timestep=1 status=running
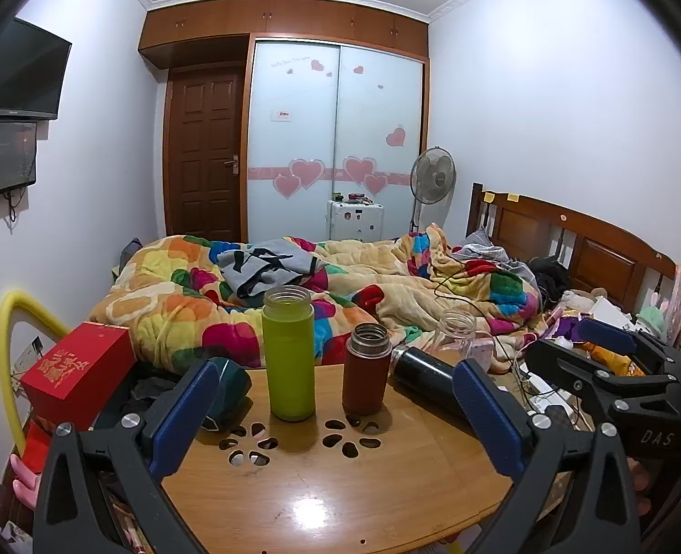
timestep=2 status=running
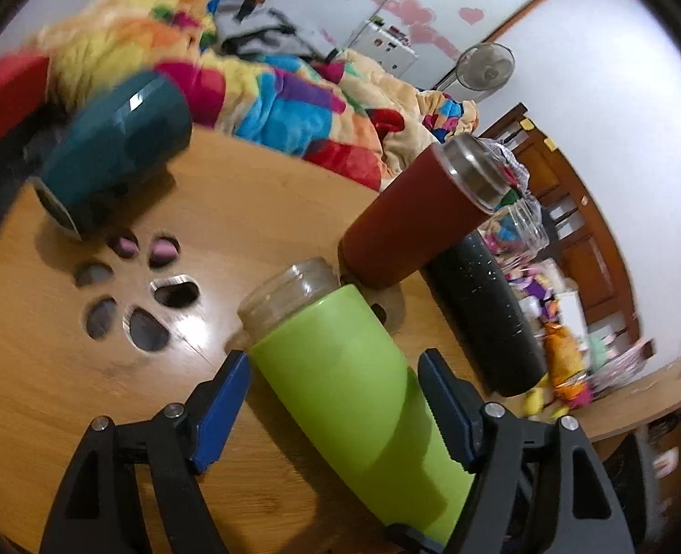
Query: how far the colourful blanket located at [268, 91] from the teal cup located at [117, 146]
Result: 342 millimeters.
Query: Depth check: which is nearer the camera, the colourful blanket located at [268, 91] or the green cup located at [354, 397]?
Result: The green cup.
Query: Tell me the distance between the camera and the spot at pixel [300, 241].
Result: 206 millimeters.
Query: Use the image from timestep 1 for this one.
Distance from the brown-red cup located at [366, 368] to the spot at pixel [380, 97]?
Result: 2388 millimeters.
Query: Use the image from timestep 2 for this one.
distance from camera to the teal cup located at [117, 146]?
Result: 93 millimeters.
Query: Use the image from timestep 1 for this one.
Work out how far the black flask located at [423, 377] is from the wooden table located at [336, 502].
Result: 222 millimeters.
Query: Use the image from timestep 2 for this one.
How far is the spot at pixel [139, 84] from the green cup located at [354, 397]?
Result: 192 millimeters.
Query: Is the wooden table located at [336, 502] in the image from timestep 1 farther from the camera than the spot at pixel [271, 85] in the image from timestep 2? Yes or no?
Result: No.
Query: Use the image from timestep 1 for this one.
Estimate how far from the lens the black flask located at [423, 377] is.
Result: 388 millimeters.
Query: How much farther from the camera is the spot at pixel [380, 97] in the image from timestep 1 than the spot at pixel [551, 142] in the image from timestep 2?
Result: 995 millimeters.
